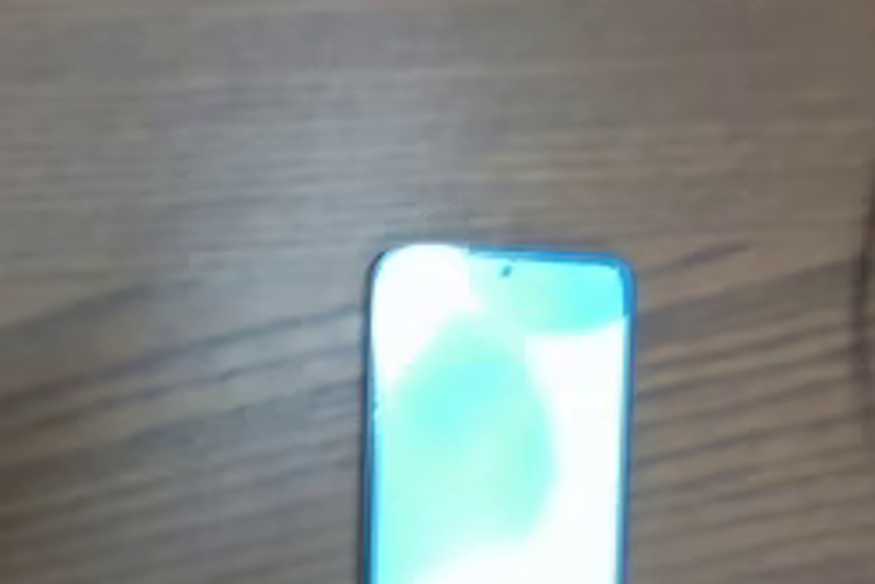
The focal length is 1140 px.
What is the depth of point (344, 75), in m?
0.32
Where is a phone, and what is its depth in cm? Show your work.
Location: (498, 330)
Endpoints: (367, 523), (622, 529)
Span in pixels = √((622 − 367)² + (529 − 523)²) = 255 px
True span ≈ 7.4 cm
Distance from the camera = focal length × true span ÷ span in pixels = 1140 × 7.4 ÷ 255 = 33.1 cm
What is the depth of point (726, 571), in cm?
34.2
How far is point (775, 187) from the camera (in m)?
0.34
